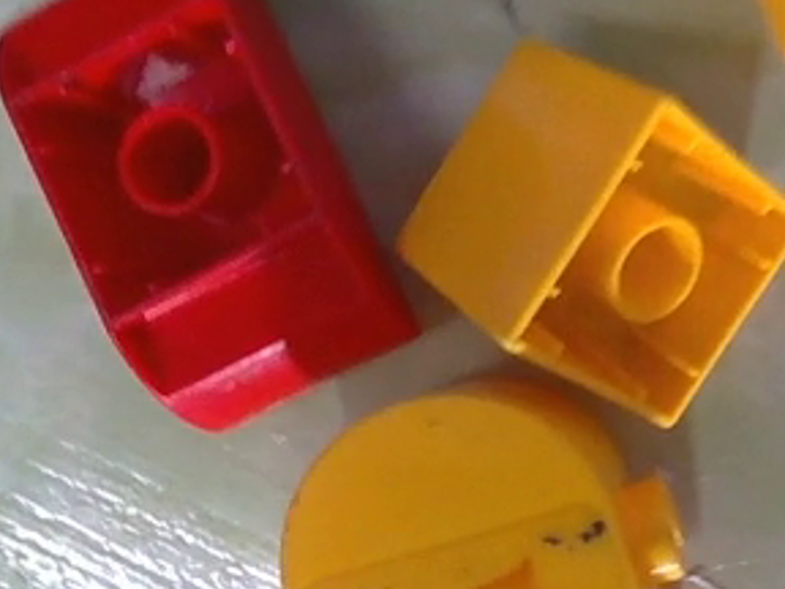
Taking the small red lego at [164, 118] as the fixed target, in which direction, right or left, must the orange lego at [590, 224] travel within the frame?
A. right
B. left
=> B
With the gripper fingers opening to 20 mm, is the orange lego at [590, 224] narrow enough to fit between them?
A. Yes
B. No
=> B
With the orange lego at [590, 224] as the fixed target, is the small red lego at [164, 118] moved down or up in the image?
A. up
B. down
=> B
